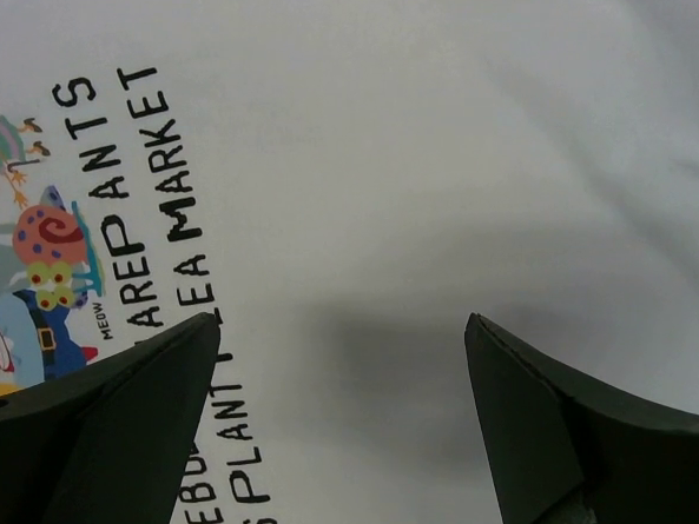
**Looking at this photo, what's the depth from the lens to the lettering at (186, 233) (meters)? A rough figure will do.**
Looks like 0.22 m.

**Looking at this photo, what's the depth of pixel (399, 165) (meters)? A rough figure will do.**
Looks like 0.20 m.

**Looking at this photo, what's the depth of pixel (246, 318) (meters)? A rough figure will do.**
Looks like 0.22 m.

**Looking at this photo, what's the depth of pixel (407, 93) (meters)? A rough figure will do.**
Looks like 0.19 m.

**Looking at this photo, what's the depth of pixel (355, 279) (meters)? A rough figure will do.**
Looks like 0.21 m.

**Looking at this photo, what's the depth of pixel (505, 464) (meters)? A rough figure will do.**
Looks like 0.11 m.

